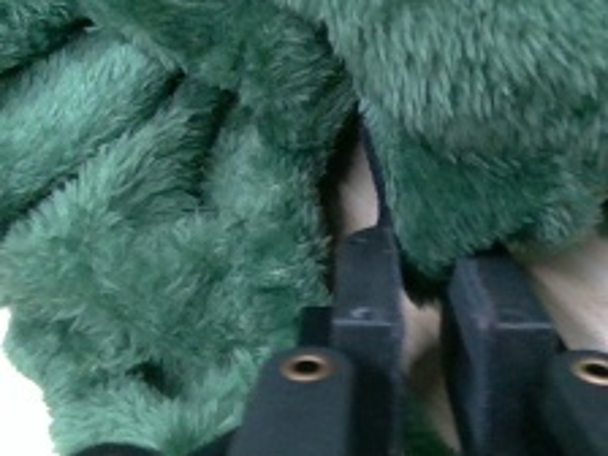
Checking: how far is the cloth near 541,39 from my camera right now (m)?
Its depth is about 0.064 meters.
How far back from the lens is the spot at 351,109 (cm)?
Estimated at 11.3 centimeters.
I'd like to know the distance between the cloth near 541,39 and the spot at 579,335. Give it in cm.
It comes to 6.9 centimeters.
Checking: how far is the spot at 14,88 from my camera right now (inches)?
Depth: 4.9 inches.
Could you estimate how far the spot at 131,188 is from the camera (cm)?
Roughly 10.8 centimeters from the viewpoint.
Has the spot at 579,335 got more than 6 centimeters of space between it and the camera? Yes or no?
Yes.
